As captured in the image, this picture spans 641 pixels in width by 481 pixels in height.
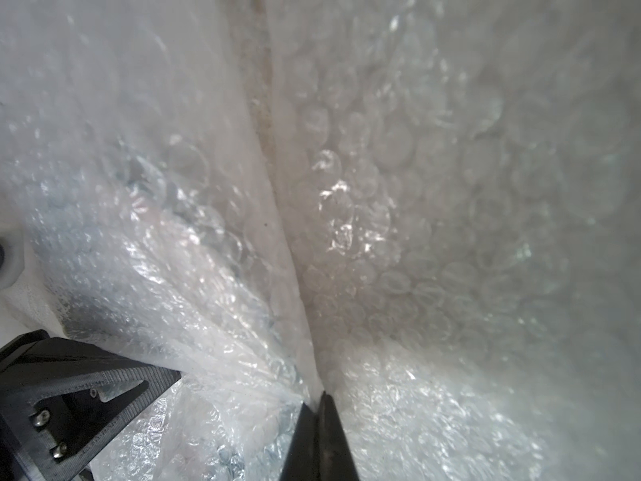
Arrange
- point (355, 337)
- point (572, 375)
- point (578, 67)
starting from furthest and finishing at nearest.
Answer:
1. point (355, 337)
2. point (572, 375)
3. point (578, 67)

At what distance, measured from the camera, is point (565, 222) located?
0.06 meters

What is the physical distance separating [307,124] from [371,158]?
2.2 centimetres

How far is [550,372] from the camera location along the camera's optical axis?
0.256 ft

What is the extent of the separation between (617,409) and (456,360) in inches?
1.58

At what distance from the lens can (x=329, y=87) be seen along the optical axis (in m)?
0.08

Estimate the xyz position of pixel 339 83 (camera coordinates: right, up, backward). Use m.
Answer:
(0.005, 0.040, -0.075)

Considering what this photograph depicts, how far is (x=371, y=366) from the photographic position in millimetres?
107

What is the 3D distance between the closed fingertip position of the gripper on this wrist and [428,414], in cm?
4.4

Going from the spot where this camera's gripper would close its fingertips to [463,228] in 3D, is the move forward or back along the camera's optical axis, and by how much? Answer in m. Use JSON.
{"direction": "back", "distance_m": 0.020}

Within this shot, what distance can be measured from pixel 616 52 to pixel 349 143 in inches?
2.17

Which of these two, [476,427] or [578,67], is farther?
[476,427]

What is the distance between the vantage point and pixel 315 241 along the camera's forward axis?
0.317 feet

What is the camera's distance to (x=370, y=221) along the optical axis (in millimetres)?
85

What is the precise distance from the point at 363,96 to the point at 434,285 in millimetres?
56

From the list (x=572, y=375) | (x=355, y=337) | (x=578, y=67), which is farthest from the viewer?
(x=355, y=337)

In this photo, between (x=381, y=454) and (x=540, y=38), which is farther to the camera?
(x=381, y=454)

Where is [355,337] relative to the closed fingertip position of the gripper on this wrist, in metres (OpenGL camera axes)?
(0.014, 0.017, -0.011)

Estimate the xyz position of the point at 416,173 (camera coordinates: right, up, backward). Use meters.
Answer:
(0.026, 0.017, -0.075)

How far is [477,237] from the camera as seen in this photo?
7.4 cm

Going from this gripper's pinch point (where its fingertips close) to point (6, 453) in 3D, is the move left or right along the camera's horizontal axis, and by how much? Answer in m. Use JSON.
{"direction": "left", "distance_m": 0.161}

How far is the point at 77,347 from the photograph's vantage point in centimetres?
15.9

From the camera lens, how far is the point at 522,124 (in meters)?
0.06

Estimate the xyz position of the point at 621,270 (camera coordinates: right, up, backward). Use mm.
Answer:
(70, -7, -63)

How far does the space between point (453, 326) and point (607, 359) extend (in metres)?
0.04
